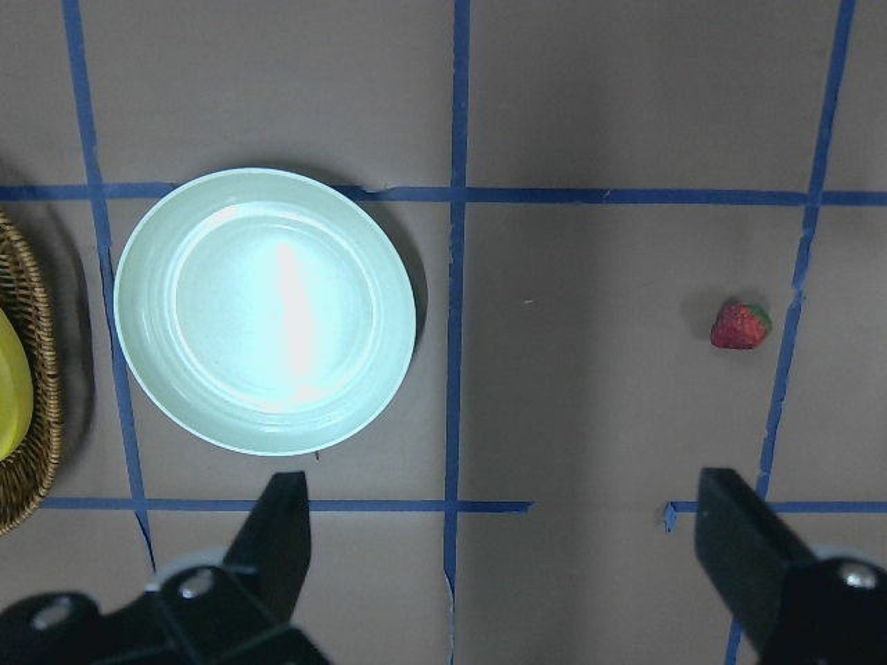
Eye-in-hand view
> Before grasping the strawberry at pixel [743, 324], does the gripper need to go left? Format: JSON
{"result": false}
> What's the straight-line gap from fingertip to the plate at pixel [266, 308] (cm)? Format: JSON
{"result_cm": 32.5}
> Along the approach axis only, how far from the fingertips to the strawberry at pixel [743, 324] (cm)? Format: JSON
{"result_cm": 27.8}
